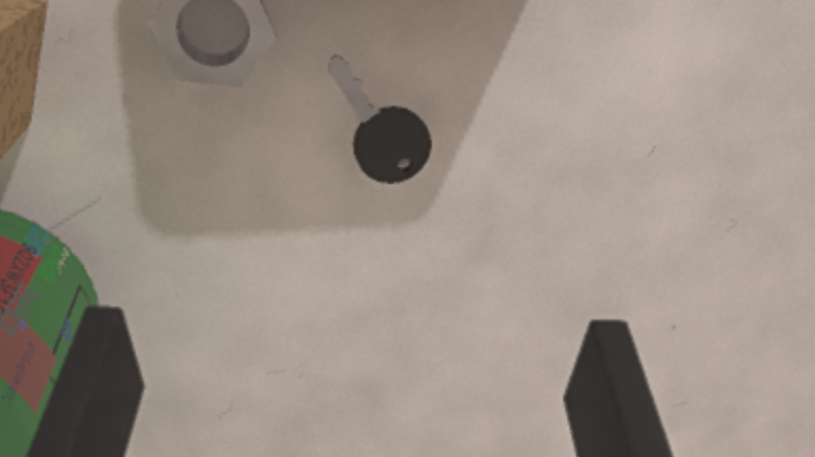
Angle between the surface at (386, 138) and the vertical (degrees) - 90°
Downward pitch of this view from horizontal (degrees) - 61°
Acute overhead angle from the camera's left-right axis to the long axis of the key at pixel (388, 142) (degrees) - 40°
